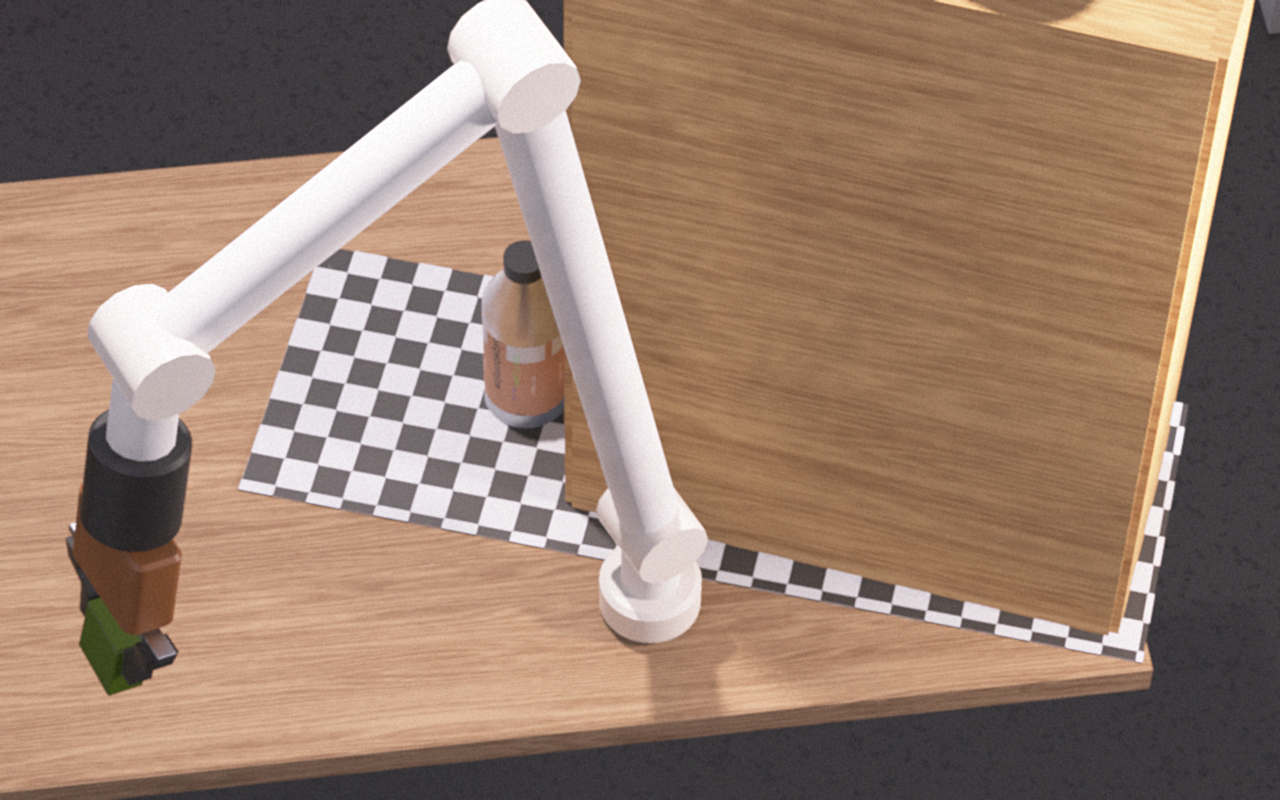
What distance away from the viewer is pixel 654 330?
2.802 metres

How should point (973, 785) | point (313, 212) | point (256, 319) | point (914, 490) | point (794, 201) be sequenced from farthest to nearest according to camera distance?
point (973, 785), point (256, 319), point (914, 490), point (794, 201), point (313, 212)

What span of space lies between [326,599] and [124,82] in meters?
1.550

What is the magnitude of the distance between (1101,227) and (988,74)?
14.4cm

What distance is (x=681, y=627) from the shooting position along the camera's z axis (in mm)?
2921

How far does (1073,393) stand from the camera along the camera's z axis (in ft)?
8.951

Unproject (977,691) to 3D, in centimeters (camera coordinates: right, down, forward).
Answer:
(23.8, 20.5, 291.6)

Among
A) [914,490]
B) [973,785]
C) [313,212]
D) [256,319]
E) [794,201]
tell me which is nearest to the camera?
[313,212]

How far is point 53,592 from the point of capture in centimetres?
294.8

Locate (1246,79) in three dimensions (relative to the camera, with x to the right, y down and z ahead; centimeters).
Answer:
(64.6, -34.1, 441.0)

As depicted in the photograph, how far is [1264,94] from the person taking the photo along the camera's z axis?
4398mm

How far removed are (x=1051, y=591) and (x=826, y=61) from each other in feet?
1.760

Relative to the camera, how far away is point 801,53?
2.539 metres

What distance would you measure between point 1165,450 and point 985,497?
240 mm

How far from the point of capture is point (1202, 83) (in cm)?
246.0

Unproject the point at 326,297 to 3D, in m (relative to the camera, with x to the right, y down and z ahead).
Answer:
(-0.235, -0.077, 3.108)

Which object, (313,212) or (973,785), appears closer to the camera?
(313,212)

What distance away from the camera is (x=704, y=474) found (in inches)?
114.88

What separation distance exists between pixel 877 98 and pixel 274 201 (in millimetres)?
747

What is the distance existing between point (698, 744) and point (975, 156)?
56.20 inches

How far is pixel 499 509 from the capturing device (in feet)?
9.823

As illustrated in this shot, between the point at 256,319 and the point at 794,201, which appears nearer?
the point at 794,201
